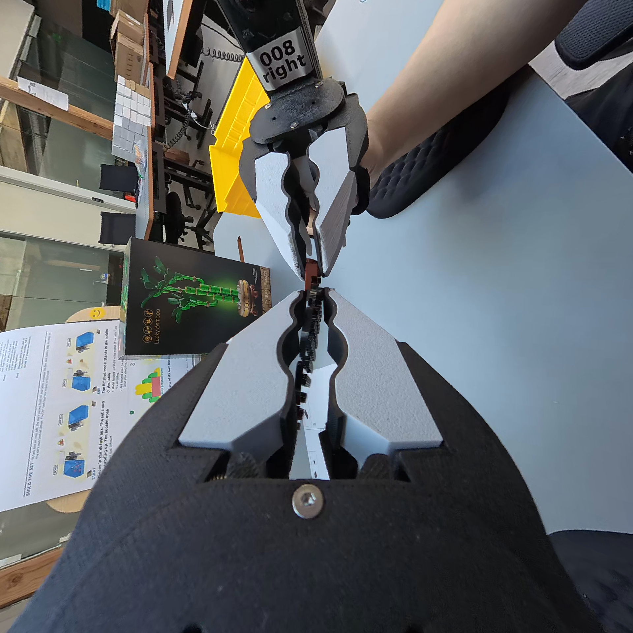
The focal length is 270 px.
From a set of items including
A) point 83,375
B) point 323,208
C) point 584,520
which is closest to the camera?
point 323,208

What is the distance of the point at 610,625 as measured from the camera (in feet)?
0.594

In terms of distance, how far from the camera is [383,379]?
0.081 metres

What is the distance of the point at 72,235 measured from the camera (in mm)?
4046

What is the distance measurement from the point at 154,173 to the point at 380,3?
2.662 m

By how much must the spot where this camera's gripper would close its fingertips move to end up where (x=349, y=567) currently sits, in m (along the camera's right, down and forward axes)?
(0.006, 0.054, -0.110)

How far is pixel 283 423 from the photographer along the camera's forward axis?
71 mm

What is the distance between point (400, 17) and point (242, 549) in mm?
570

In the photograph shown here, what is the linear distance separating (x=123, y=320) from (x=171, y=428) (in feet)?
1.403

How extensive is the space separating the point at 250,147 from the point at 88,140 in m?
7.090

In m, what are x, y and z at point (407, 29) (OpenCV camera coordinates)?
(0.122, -0.385, 0.356)

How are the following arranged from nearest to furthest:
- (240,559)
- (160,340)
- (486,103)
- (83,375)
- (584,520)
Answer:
(240,559), (584,520), (486,103), (160,340), (83,375)

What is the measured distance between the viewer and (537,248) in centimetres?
23.9

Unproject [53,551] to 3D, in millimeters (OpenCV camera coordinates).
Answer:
(-1759, 1576, 1779)

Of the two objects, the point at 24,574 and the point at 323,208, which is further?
the point at 24,574

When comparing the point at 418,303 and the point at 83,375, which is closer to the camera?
the point at 418,303

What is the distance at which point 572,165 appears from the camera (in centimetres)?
22.4

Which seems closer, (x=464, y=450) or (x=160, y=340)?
(x=464, y=450)

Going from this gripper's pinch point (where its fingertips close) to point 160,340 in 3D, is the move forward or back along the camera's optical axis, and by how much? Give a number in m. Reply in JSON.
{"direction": "forward", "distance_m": 0.268}

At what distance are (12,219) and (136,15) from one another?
3.483 meters

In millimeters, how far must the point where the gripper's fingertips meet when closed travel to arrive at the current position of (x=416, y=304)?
211

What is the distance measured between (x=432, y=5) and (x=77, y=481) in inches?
32.29

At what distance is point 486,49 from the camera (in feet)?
0.734

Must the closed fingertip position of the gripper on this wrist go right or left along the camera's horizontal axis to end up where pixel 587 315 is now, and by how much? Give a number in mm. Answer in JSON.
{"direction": "right", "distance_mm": 217}

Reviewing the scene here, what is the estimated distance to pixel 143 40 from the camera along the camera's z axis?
11.067 feet

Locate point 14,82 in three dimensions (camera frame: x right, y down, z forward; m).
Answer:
(-3.492, -2.704, 3.069)

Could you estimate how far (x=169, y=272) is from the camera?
451 millimetres
